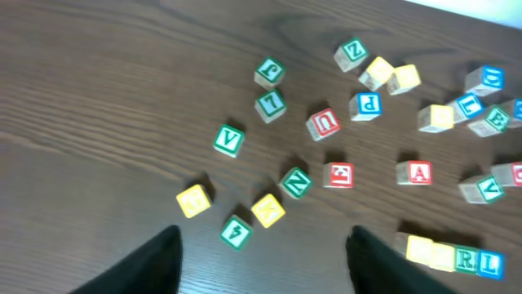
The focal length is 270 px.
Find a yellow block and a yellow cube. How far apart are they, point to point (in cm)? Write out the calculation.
Yellow block: pixel (443, 256), depth ≈ 32.3 cm
Yellow cube: pixel (192, 198), depth ≈ 31.5 cm
Offset across the image ≈ 31.4 cm
Depth offset = 32.3 − 31.5 = 0.8 cm
Distance = √(offset across the image² + depth offset²) = √(31.4² + 0.8²) = 31.4 cm
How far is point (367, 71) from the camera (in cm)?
36.2
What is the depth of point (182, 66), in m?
0.375
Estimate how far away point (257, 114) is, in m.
0.370
